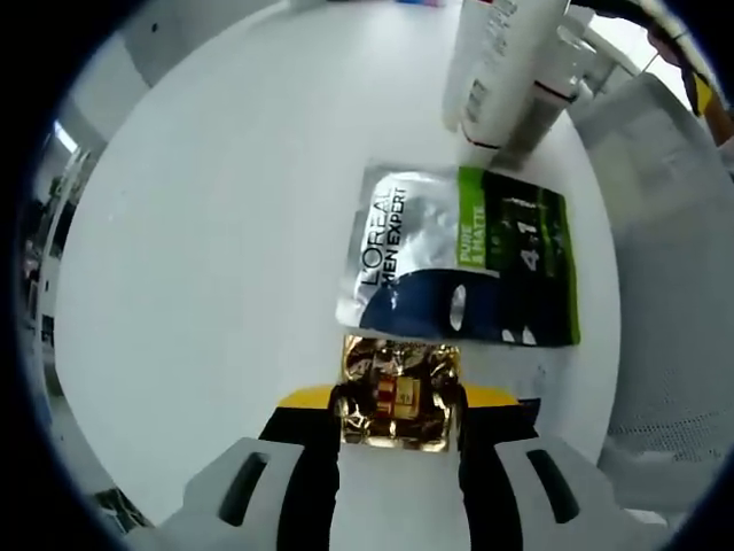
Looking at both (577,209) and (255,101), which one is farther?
(255,101)

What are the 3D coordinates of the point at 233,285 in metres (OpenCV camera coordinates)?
(-0.103, 0.001, 0.136)

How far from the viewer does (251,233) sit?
0.144 meters

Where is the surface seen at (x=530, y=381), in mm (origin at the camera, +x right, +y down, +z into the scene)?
(87, 61, 125)

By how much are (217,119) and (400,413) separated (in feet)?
1.104

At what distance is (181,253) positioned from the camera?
0.141m

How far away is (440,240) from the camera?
0.465 ft

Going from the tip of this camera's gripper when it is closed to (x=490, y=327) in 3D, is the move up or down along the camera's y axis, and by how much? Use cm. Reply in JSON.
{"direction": "up", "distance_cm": 2.5}

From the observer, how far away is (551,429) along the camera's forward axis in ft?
0.382

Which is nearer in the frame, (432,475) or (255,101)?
(432,475)

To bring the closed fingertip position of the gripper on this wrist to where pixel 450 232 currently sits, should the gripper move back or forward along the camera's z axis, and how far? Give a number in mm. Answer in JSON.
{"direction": "forward", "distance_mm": 19}

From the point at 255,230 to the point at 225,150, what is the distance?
0.110 meters

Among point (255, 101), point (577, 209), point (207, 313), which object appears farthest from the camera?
point (255, 101)

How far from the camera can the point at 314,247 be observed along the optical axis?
14.2 centimetres

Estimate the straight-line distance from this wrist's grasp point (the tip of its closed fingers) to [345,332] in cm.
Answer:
3.3

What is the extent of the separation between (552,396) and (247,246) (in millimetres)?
228

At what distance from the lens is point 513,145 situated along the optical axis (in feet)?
0.434

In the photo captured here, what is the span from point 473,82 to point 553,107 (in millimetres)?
51

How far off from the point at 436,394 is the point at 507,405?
5.0cm

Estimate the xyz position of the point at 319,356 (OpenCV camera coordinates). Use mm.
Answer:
(-40, 41, 128)

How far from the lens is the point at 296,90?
184 mm

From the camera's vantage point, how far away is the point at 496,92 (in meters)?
0.086

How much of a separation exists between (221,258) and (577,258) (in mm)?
260

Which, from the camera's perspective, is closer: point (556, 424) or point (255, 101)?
point (556, 424)

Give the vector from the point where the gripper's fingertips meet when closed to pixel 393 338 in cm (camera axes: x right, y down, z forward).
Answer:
(0.5, -2.1, 0.6)

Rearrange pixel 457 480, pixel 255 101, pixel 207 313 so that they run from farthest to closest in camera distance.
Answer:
1. pixel 255 101
2. pixel 207 313
3. pixel 457 480

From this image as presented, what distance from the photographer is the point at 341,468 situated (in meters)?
0.112
